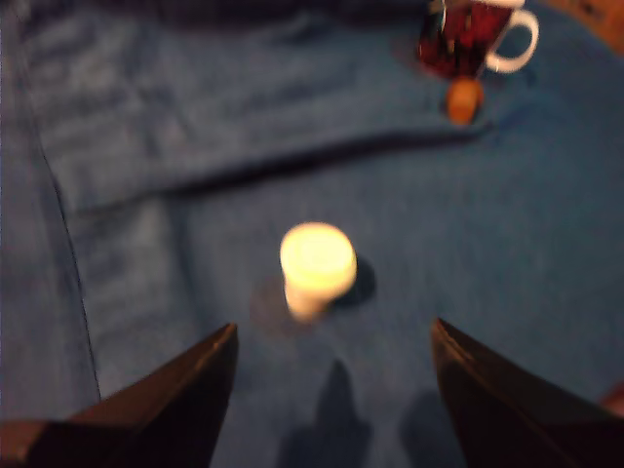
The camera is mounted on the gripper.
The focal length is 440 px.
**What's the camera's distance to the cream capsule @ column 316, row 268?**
19.8 cm

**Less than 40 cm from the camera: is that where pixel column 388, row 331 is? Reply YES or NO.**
YES

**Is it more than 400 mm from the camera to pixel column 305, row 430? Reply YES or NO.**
NO

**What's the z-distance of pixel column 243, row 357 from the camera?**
20.7 cm

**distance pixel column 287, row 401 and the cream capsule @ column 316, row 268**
6.1 cm

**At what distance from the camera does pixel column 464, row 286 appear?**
26.2 cm

